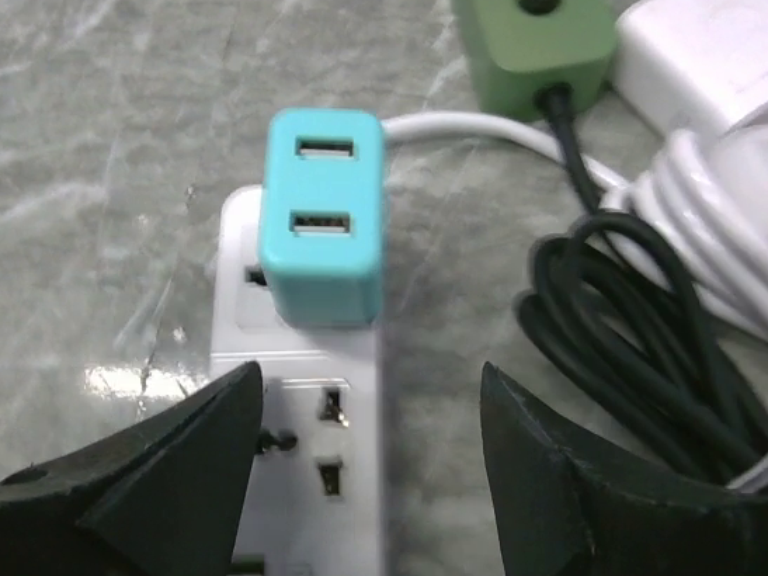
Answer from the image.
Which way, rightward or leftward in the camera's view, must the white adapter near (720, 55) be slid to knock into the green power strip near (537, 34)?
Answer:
leftward
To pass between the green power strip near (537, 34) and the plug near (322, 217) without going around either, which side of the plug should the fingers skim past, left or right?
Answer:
right
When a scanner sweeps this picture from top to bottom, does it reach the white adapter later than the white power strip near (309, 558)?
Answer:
no
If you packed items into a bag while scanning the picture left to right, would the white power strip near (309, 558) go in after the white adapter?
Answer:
no
